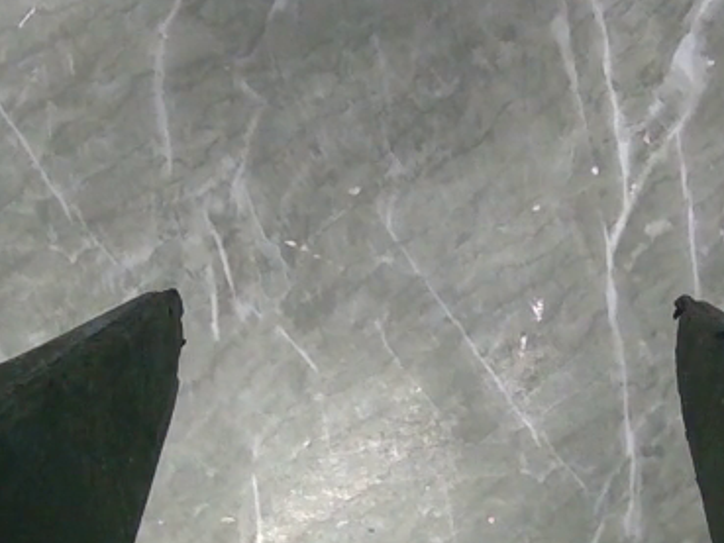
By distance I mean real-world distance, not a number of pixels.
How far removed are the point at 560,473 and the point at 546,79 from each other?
5.34 inches

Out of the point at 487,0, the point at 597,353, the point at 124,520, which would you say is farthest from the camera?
the point at 597,353

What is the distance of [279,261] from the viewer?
0.918 ft

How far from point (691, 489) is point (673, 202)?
10.4cm

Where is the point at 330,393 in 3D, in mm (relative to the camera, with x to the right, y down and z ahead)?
(-10, 40, 289)

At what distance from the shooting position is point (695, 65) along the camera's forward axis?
10.44 inches

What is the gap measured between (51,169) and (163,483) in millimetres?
109

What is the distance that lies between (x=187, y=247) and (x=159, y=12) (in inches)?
2.91

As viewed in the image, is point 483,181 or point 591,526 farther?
point 591,526

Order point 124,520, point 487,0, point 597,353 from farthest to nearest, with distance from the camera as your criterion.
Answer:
1. point 597,353
2. point 487,0
3. point 124,520

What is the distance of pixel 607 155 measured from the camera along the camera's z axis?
0.891 ft

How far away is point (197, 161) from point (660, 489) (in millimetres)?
194

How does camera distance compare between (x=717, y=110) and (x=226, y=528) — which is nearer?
(x=717, y=110)

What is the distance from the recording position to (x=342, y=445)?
29.2 cm

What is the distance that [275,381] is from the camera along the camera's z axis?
28.8 centimetres

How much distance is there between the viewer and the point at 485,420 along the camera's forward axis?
0.952 feet

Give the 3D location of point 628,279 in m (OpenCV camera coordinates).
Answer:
(0.091, 0.003, 0.280)

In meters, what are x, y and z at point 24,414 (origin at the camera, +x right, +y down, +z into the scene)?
(-0.038, 0.016, 0.103)

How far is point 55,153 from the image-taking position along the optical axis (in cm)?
27.3

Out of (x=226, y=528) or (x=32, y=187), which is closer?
(x=32, y=187)

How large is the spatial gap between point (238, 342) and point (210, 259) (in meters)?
0.03

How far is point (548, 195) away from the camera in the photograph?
27.4 cm

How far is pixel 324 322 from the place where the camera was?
28.4 cm
